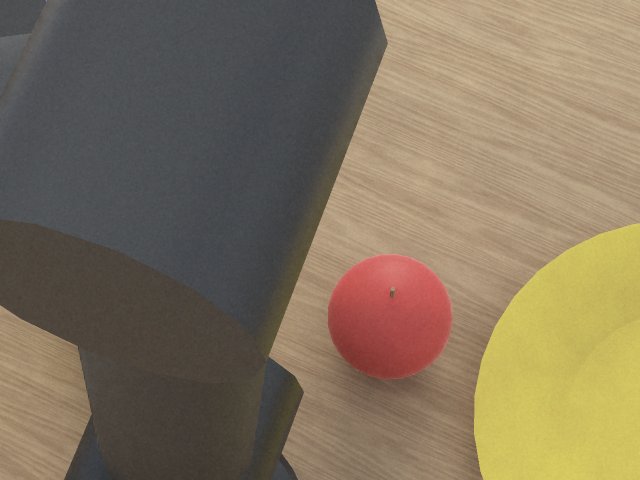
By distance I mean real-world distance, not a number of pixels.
Between point (187, 334) and point (273, 392), the distance is 33.1 cm.
Point (427, 141) sits 100.8 cm from the camera.
In the real scene, point (37, 325) and point (427, 141) are separated by 58.2 cm, point to point.
In camera coordinates, point (37, 325) has a depth of 45.1 cm.
When point (364, 126) and point (141, 436) are compared by camera distance, the farther is point (364, 126).
The z-distance from the camera to point (233, 77) is 39.5 cm.
The vector from point (233, 77) to point (141, 436) has a length of 23.3 cm.
